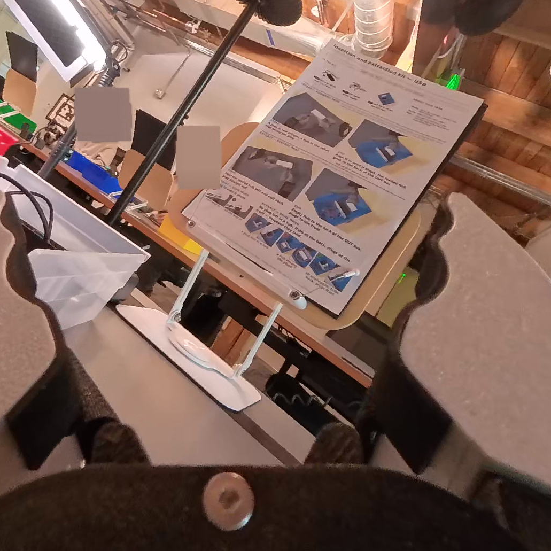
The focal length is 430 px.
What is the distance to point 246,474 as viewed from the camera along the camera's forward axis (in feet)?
0.188

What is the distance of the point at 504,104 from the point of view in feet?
13.281

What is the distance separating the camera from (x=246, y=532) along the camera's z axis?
5.3 cm

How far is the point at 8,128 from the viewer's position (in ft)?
7.356

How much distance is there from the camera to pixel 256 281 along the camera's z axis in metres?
0.609

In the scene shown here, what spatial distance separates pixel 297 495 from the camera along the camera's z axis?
0.056 metres

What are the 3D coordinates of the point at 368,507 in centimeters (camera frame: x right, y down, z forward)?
(1.0, 2.6, 5.6)

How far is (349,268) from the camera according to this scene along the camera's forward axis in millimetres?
603

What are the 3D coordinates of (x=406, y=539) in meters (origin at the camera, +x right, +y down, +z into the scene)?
(0.014, 0.028, 0.055)

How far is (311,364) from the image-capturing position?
192.3 centimetres

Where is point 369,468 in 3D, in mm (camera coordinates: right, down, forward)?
(11, 23, 61)

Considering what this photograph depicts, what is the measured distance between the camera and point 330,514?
5.5cm
